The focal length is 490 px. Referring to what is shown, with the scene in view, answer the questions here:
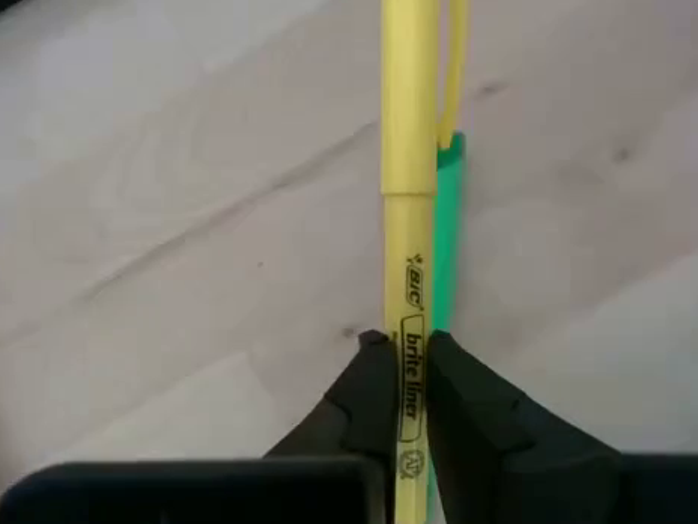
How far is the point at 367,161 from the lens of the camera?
178 mm

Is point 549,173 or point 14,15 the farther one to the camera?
point 14,15

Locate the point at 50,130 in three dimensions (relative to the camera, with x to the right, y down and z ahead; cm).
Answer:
(-11.6, -5.1, 19.0)

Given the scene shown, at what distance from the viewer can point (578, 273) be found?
0.549 feet

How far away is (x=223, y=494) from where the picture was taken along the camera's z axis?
35 millimetres

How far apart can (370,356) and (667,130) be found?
0.485 ft

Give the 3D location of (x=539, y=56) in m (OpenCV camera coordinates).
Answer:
(0.069, -0.075, 0.176)

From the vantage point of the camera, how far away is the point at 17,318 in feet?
0.60

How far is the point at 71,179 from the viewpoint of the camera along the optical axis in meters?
0.19

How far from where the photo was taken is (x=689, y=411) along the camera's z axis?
15.9 cm

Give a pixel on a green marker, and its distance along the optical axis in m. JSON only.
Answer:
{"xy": [449, 217], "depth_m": 0.168}

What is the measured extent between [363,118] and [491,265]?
0.07 metres

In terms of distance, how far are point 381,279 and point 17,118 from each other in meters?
0.16

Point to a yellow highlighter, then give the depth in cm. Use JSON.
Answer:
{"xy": [408, 170], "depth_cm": 9.8}

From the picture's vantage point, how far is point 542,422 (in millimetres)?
65

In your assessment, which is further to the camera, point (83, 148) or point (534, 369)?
point (83, 148)

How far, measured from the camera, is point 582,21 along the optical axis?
0.18 metres

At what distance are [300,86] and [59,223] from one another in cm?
10.5
